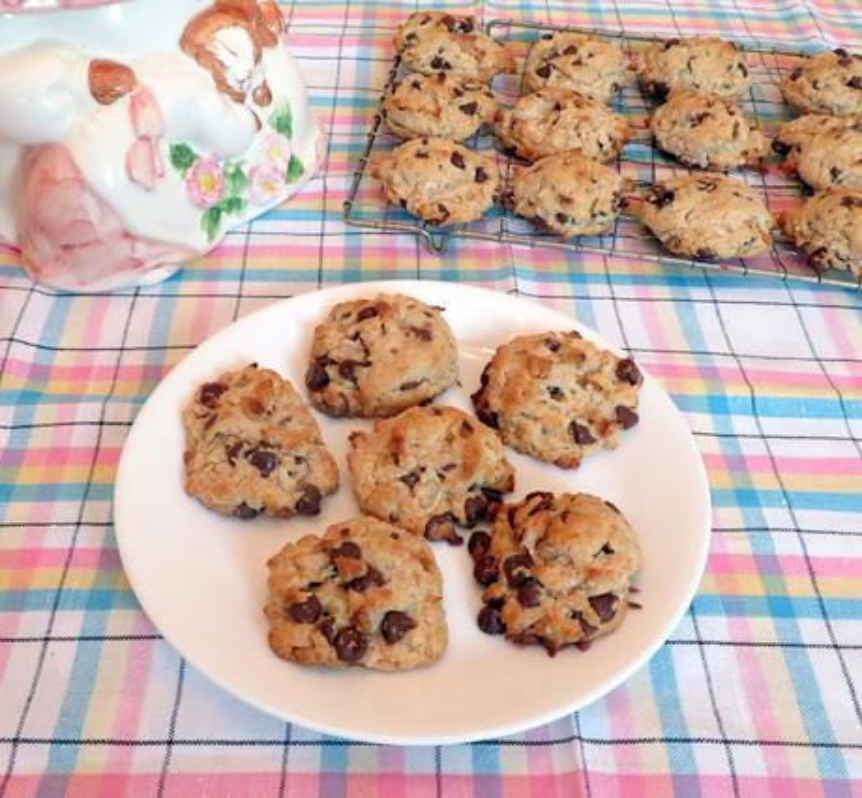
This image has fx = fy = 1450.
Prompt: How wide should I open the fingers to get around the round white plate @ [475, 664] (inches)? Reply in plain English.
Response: The round white plate @ [475, 664] is approximately 8.5 in in width.

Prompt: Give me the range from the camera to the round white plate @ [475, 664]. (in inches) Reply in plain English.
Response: The camera sees the round white plate @ [475, 664] at a depth of 20.4 in.

